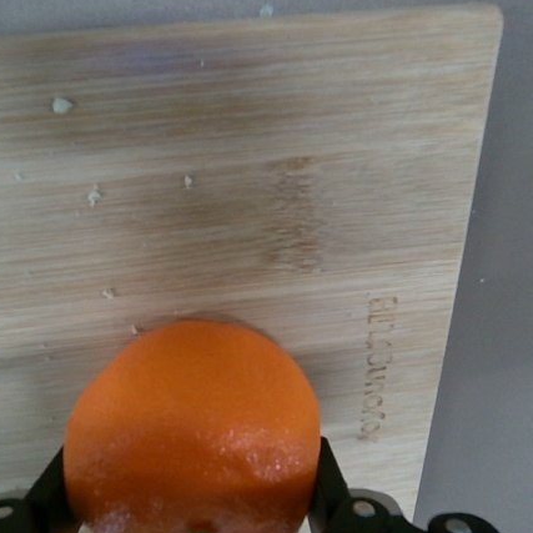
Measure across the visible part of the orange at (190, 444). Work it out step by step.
Physical span ≈ 6.7 cm
Edge pixels: (65, 444), (318, 444)
Span in pixels = 318 - 65 = 253 px
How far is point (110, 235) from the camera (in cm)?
13.9
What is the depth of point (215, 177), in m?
0.13
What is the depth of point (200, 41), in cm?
11.8
